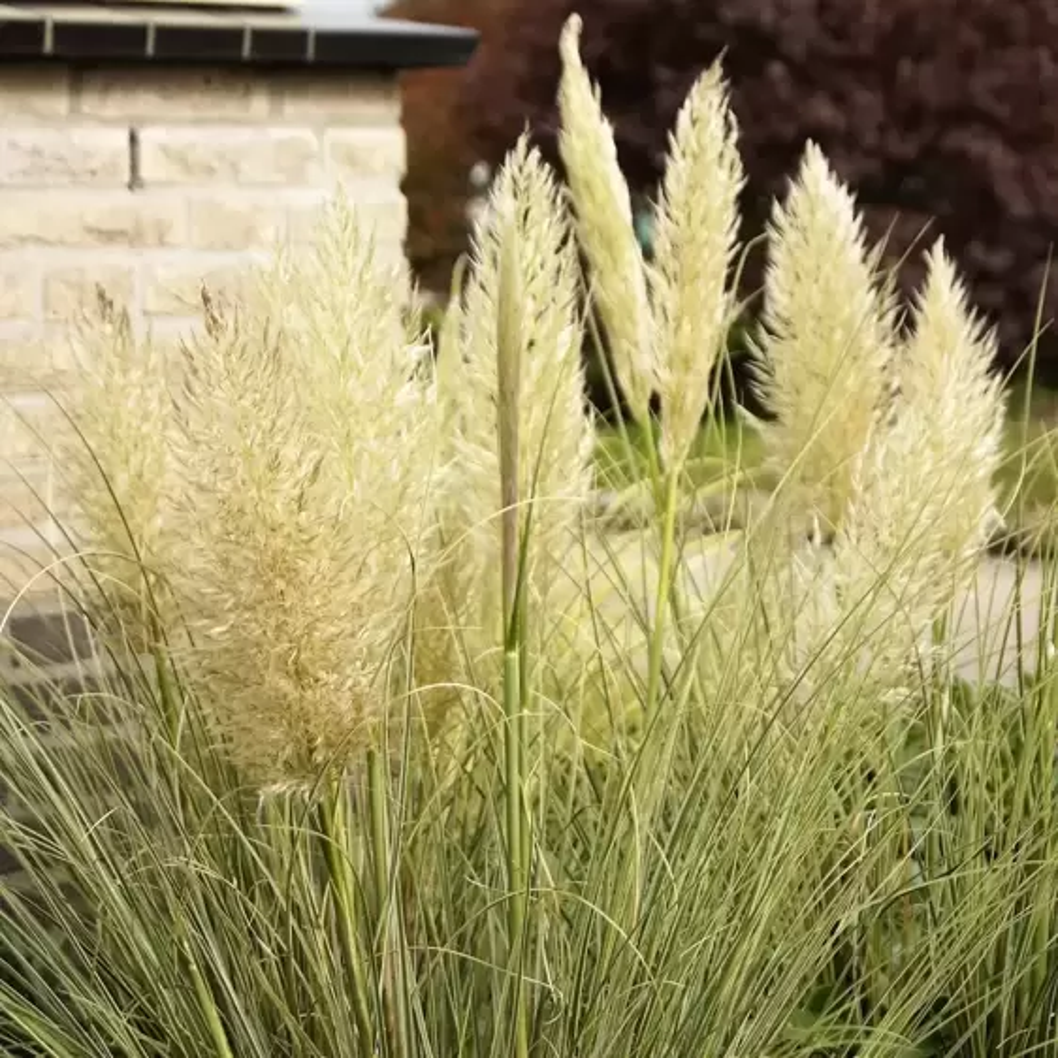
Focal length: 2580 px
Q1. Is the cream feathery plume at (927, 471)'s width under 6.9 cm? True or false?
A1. false

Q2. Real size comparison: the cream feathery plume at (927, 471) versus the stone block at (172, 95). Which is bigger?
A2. the cream feathery plume

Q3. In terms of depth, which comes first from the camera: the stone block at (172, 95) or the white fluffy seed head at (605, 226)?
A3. the white fluffy seed head

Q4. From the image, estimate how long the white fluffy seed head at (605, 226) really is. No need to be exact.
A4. 33 cm

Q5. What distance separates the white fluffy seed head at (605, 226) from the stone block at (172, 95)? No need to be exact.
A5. 98 cm

